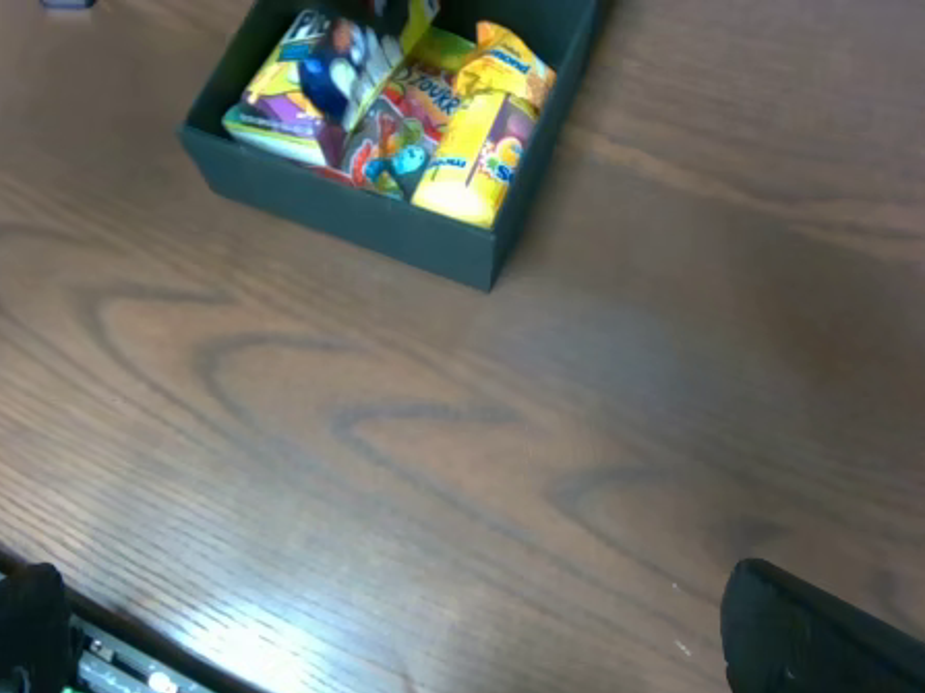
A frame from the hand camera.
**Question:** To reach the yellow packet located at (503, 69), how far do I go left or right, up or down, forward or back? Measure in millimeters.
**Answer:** right 71mm, up 68mm, forward 386mm

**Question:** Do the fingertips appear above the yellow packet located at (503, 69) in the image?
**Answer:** no

